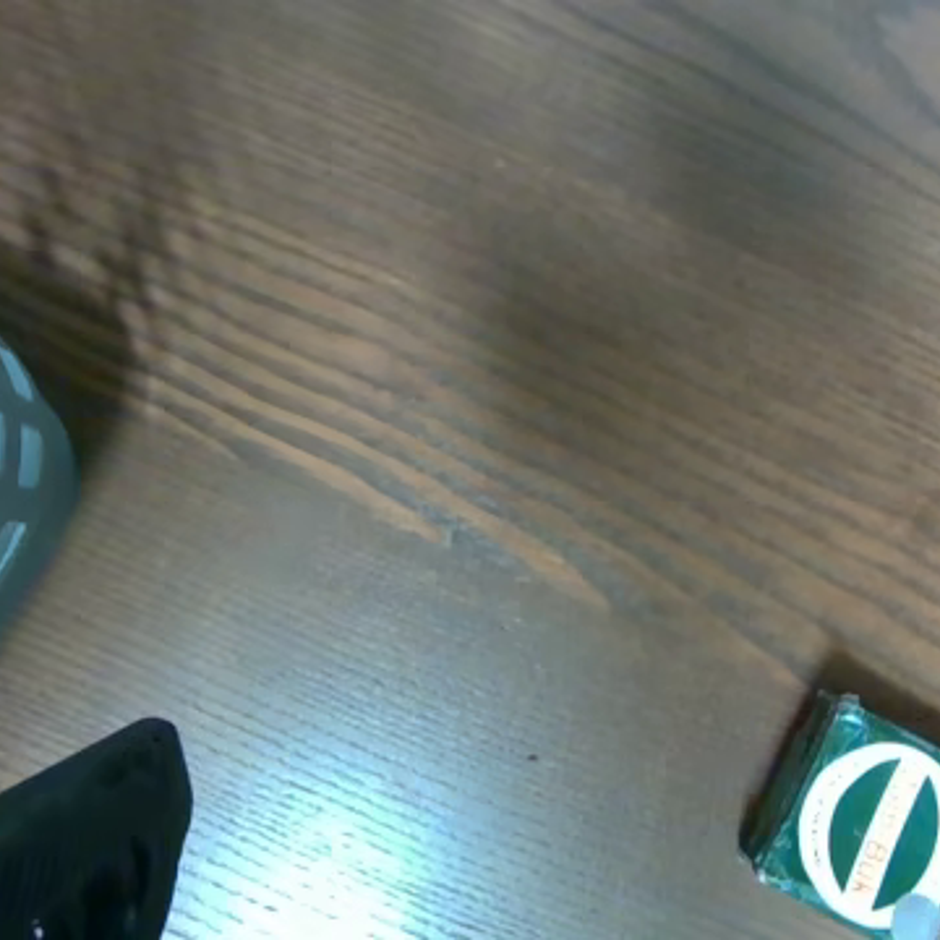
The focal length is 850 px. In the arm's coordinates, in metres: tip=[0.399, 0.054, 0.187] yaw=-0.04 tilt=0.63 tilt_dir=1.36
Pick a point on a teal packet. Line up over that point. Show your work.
Teal packet: at (870, 823)
Spot straight below the gripper: (515, 663)
Offset right in the picture ≈ 0.112 m
Offset up in the picture ≈ -0.049 m
Picture right, in the arm's axes = (cos(yaw), sin(yaw)) = (cos(-0.04), sin(-0.04)) = (0.999, -0.040)
Picture up, in the arm's axes = (-sin(yaw), cos(yaw)) = (0.040, 0.999)
Move = offset right × picture right + offset up × picture up = 0.112 × (0.999, -0.040) + (-0.049) × (0.040, 0.999) = (0.110, -0.053) m
New position = tip + move = (0.399, 0.054) + (0.110, -0.053) = (0.509, 0.001) m
Distance to move = √(0.110² + (-0.053)²) = 0.122 m
Lined up before moving (within 0.02 m)? 0.122 ≥ 0.02, so no
